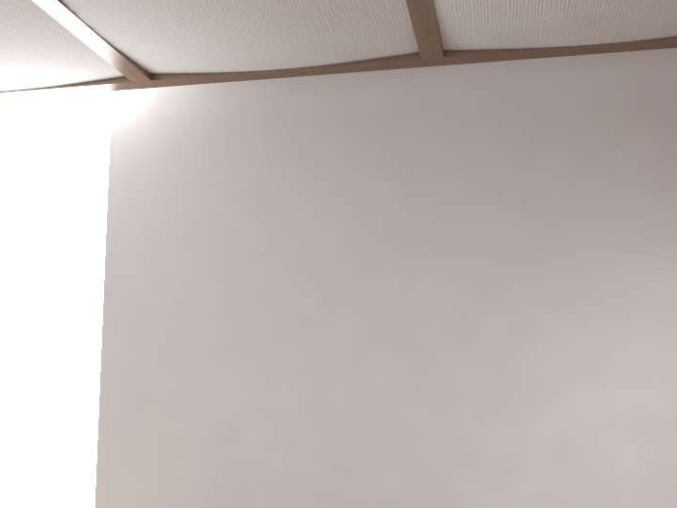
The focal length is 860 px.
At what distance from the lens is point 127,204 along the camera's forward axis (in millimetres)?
4469

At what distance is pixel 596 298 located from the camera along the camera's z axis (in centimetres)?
397

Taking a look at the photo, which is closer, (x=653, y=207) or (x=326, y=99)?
(x=653, y=207)

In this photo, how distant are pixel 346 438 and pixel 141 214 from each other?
5.15ft

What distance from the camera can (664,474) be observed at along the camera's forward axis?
3804mm

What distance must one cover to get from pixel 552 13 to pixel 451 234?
1189 mm

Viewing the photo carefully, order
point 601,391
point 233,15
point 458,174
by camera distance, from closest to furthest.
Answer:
point 233,15 → point 601,391 → point 458,174

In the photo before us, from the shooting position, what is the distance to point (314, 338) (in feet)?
13.7

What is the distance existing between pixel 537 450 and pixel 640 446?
438mm

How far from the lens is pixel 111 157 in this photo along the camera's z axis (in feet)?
14.9

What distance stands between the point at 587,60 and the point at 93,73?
7.74 feet

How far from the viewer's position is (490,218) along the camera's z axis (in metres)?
4.11

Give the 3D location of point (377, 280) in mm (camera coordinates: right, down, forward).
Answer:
(188, 131, 4166)

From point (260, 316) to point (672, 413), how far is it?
76.1 inches

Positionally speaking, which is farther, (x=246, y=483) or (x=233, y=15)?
(x=246, y=483)

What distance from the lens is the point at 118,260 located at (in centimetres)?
443

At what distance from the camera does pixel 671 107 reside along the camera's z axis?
4.03m

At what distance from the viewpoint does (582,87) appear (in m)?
4.12

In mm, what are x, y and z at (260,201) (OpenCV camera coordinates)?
(-395, -265, 4333)

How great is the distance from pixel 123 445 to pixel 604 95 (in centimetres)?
290

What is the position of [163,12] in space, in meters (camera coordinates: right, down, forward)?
(-0.68, -0.93, 3.27)

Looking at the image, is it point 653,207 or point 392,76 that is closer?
point 653,207

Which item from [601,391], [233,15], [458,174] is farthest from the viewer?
[458,174]
